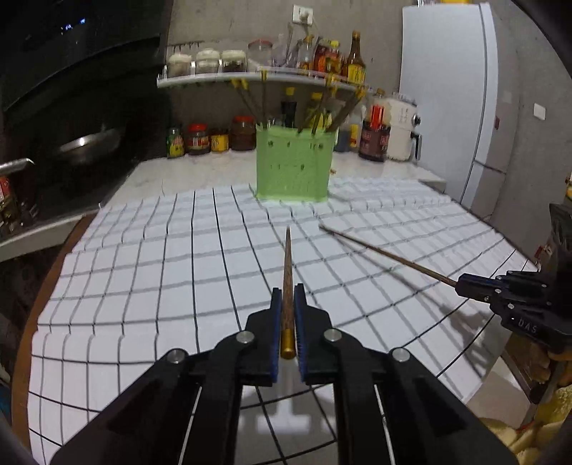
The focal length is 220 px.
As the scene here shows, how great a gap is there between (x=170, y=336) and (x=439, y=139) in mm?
1087

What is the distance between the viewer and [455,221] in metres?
0.396

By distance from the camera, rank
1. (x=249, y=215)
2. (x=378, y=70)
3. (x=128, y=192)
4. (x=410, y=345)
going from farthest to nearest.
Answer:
(x=378, y=70)
(x=128, y=192)
(x=249, y=215)
(x=410, y=345)

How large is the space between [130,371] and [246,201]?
1.092 feet

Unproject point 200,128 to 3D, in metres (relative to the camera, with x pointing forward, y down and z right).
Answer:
(0.654, -0.389, -0.293)

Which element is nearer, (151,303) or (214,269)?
(151,303)

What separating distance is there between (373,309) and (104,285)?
12.24 inches

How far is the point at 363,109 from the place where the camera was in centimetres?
75.6

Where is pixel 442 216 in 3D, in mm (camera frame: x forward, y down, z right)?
(407, -55, 357)

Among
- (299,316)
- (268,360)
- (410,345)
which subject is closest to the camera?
(268,360)

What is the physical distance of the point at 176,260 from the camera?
0.815ft

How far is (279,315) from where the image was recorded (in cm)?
9.7

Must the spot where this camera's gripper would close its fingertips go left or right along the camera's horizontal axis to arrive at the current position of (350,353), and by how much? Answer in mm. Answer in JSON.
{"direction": "right", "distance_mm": 23}

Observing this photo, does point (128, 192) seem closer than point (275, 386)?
No

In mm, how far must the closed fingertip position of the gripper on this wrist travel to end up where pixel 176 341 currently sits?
112

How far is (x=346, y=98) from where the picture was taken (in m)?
0.762

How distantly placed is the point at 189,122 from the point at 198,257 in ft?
2.180

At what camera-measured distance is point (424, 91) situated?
2.245ft

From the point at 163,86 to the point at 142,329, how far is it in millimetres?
674

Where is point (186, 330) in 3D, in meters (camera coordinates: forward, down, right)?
(0.172, 0.080, -0.089)

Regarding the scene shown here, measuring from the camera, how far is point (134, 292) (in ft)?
0.654

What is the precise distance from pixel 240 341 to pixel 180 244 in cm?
23.5

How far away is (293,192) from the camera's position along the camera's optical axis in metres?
0.398

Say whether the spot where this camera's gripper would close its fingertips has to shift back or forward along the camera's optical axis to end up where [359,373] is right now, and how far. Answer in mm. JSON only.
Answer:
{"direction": "back", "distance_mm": 72}

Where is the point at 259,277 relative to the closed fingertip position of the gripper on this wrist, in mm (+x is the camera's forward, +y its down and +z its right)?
(109, 5, -28)

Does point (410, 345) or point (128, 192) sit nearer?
point (410, 345)

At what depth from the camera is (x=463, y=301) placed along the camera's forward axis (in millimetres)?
210
